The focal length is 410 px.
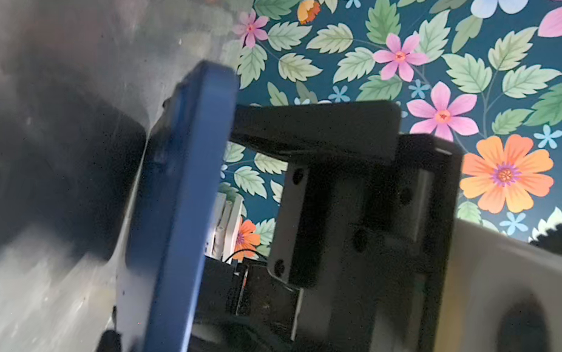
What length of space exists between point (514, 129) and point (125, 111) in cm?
73.0

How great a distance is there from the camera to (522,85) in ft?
2.447

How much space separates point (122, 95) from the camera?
0.150m

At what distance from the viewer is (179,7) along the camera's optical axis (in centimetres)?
20.4

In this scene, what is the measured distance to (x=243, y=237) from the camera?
2.771ft

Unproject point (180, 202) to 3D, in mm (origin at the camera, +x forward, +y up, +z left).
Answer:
(68, -4, 17)

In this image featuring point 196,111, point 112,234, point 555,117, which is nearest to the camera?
point 196,111

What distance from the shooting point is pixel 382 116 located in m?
0.167

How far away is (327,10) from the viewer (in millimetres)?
712

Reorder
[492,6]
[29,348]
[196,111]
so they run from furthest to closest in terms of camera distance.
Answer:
[492,6] > [29,348] > [196,111]

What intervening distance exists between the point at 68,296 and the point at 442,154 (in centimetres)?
15.0

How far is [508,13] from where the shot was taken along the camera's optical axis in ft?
2.337

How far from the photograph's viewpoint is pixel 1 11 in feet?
0.216

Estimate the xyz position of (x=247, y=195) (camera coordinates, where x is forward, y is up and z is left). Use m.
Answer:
(0.820, -0.035, 0.072)

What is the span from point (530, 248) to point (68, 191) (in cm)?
14.2

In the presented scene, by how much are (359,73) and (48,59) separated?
27.37 inches

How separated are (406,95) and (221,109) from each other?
72.5 centimetres

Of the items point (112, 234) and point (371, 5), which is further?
point (371, 5)

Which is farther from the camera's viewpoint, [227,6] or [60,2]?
[227,6]

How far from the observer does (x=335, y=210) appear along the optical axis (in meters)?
0.190

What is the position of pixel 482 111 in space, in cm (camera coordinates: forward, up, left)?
(76.0, 10.1, -29.5)

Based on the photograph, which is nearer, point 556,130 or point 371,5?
point 371,5

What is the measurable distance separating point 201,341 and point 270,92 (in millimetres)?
635
